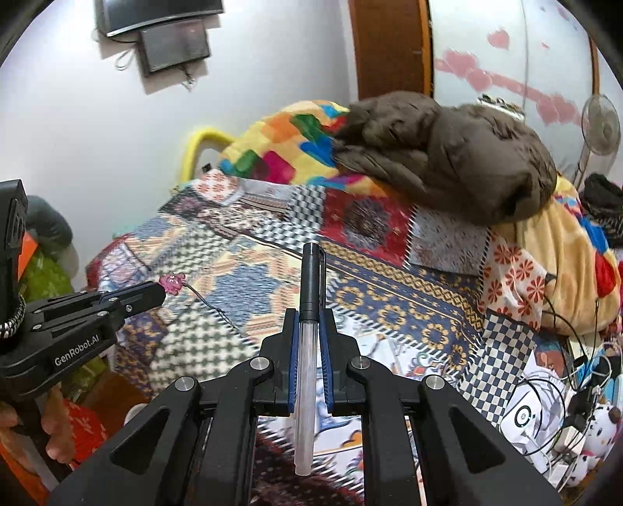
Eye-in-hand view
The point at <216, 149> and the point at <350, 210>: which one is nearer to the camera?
The point at <350, 210>.
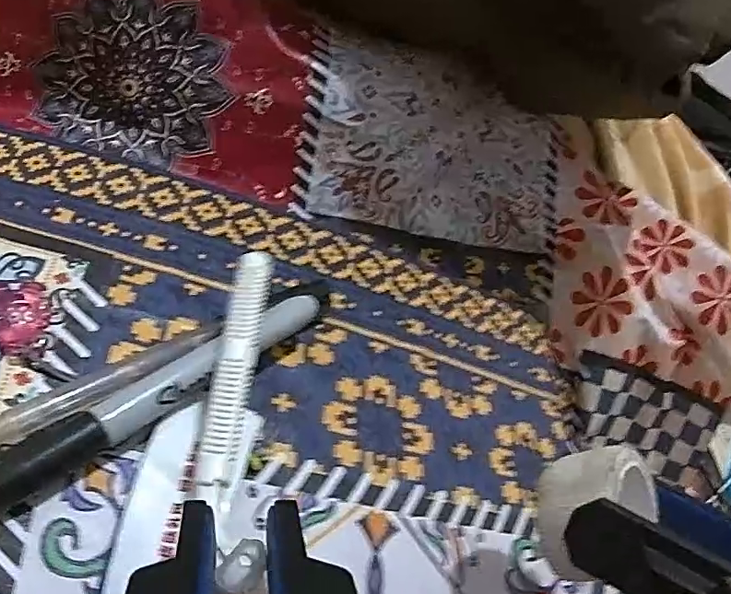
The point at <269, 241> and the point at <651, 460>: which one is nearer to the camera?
The point at <269, 241>.
